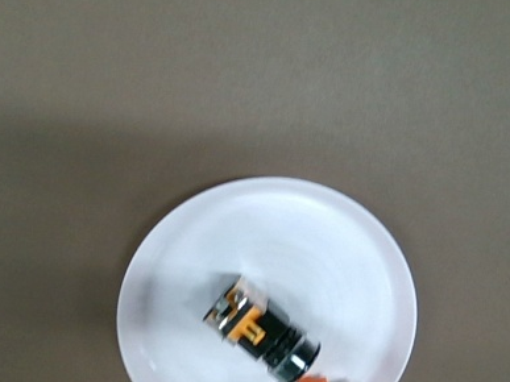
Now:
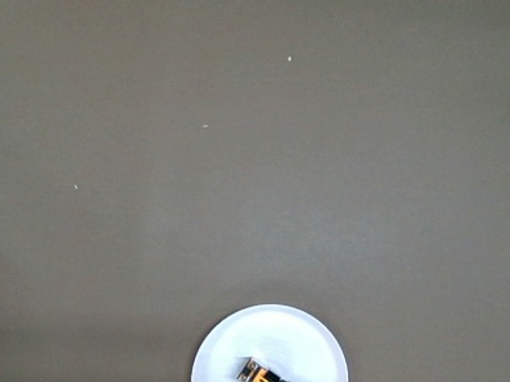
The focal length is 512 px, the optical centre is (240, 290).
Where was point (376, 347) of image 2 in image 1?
[475, 279]
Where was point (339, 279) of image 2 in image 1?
[432, 140]
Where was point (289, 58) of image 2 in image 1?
out of view
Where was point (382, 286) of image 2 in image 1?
out of view
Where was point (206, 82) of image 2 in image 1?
out of view
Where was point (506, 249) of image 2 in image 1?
out of view
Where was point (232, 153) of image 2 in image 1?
out of view
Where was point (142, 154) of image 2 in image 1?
out of view
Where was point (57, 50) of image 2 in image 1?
out of view
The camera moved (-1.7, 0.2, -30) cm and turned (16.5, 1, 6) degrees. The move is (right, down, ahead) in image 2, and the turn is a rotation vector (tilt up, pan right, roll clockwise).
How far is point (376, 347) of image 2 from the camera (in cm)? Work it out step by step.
Same point in image 1: (475, 279)
Lens distortion: small
With the camera's turn undone = (475, 279) rotated by (-16.5, -1, -6) degrees = (476, 404)
Disparity in x = 476 − 376 = 100 px
Pixels from centre = 476 − 240 = 236 px
Depth = (focal length × move right − pixels from centre × move ahead) ÷ disparity = (512 × (-1.7) − 236 × (-30)) ÷ 100 = (-870.4 − (-7080)) ÷ 100 = 6209.6 ÷ 100 = 62.1 cm
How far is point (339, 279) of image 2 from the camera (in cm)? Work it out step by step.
Same point in image 1: (432, 140)
Lens distortion: small
With the camera's turn undone = (432, 140) rotated by (-16.5, -1, -6) degrees = (405, 274)
Disparity in x = 405 − 339 = 66 px
Pixels from centre = 405 − 240 = 165 px
Depth = (focal length × move right − pixels from centre × move ahead) ÷ disparity = (512 × (-1.7) − 165 × (-30)) ÷ 66 = (-870.4 − (-4950)) ÷ 66 = 4079.6 ÷ 66 = 61.8 cm
